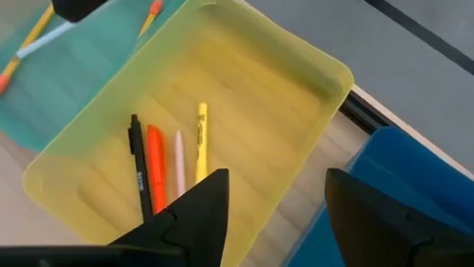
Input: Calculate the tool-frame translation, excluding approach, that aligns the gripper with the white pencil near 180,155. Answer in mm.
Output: left 89 mm / down 87 mm
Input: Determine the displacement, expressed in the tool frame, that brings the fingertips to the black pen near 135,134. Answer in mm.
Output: left 137 mm / down 67 mm / forward 206 mm
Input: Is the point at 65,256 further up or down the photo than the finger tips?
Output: down
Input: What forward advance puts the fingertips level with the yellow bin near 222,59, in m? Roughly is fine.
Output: about 0.28 m
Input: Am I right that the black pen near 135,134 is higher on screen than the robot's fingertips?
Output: yes
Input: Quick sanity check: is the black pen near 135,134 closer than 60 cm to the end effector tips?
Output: yes
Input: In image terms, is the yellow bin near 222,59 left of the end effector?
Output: yes
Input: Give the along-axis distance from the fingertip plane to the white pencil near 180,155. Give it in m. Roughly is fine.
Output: about 0.20 m
